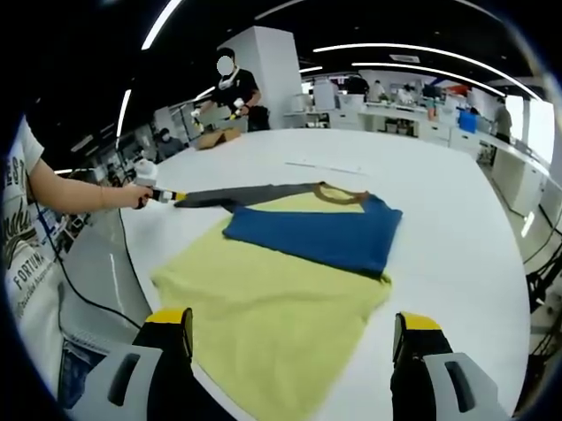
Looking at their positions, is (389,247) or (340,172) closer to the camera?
(389,247)

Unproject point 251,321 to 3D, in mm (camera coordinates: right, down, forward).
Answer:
(-39, 141, 208)

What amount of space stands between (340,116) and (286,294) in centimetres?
244.4

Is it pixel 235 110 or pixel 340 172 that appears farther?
pixel 235 110

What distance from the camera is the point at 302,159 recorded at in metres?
0.664

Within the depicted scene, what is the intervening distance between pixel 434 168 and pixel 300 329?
25.34 inches

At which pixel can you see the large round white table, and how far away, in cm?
[441,246], 23.3 cm

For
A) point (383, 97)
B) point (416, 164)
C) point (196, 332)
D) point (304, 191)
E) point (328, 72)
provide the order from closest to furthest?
1. point (196, 332)
2. point (304, 191)
3. point (416, 164)
4. point (383, 97)
5. point (328, 72)

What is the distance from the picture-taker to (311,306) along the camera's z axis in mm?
213

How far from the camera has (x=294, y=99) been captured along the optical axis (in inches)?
95.87

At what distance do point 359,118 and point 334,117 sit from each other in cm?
33.7

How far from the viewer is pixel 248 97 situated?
1.410m

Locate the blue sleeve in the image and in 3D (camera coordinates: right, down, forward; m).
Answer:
[311, 235], at (0.054, 0.044, 0.320)

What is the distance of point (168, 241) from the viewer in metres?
0.399

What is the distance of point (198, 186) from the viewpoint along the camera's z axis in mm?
656

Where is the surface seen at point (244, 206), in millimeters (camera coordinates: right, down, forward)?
(-87, -10, 447)

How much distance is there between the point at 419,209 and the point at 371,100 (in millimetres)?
5402

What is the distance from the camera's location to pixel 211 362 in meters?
0.162

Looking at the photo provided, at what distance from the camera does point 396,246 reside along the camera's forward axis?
26.2 cm
